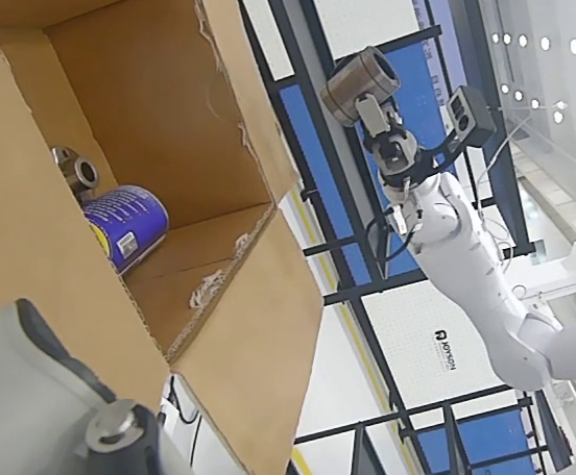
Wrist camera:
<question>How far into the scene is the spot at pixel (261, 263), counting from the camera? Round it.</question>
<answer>18 inches</answer>
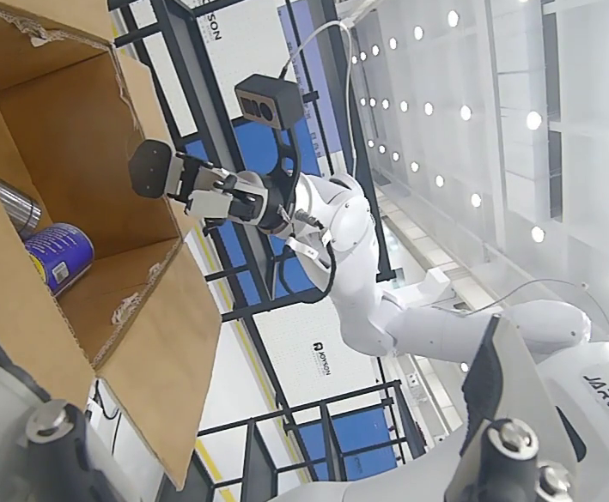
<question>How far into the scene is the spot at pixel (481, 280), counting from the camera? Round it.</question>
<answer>250 inches</answer>
